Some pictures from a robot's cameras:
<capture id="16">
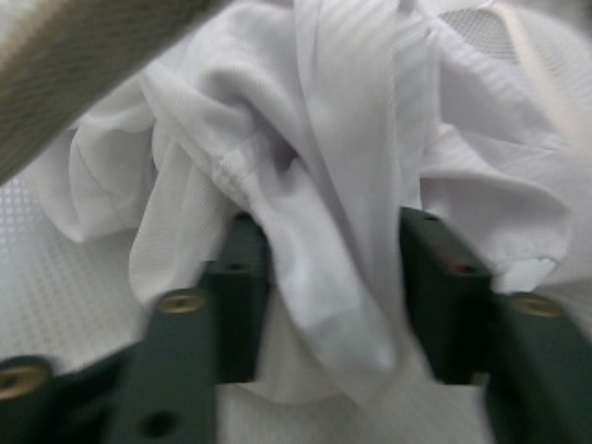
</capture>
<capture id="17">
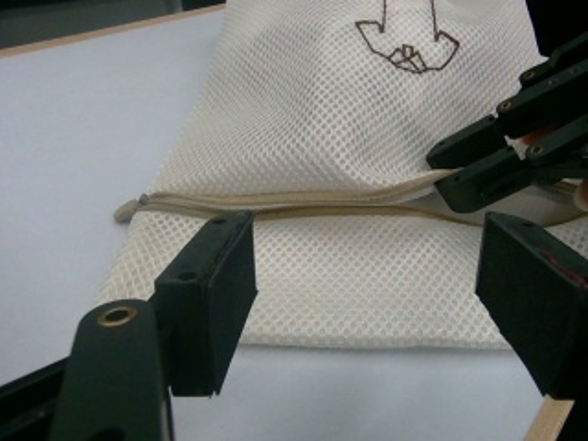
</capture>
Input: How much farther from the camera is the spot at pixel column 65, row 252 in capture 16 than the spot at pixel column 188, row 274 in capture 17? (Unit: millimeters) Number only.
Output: 95
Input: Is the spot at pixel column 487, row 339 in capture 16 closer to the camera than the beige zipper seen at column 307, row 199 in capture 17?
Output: Yes.
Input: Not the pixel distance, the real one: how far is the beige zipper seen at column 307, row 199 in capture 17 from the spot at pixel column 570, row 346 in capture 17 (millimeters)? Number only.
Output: 145
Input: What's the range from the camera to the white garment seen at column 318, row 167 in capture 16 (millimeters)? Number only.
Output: 92
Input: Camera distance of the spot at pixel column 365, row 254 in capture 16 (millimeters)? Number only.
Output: 92
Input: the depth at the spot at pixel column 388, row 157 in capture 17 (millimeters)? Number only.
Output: 202
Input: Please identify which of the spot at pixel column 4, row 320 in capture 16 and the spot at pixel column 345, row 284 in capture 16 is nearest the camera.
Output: spot at pixel column 345, row 284 in capture 16
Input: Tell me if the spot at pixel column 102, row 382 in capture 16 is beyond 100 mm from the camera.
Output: No.
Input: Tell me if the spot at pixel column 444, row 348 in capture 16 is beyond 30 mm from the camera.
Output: Yes.
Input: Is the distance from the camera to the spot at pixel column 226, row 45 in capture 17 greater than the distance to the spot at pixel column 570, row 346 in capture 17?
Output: Yes.
